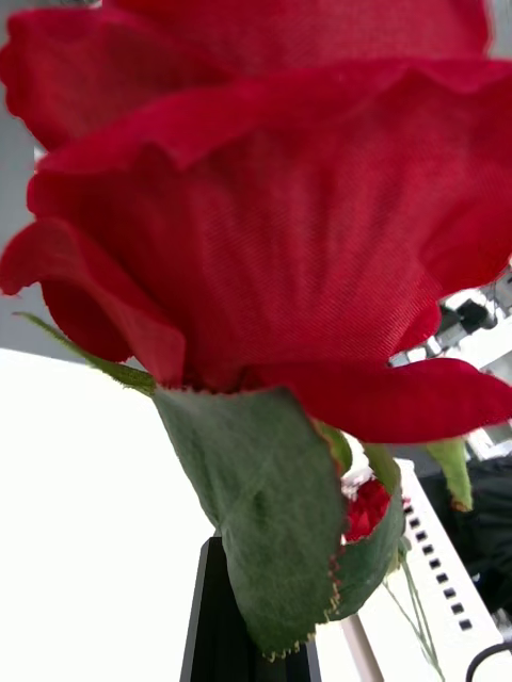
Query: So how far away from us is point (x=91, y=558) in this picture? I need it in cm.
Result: 37.4 centimetres
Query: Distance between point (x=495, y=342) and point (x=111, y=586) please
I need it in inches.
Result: 118.1 inches
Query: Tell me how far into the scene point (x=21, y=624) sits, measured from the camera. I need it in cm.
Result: 30.7 centimetres
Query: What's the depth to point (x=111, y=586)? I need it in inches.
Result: 14.7 inches
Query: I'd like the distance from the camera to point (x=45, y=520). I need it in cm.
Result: 36.3 centimetres
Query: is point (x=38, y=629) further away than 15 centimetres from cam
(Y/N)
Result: Y
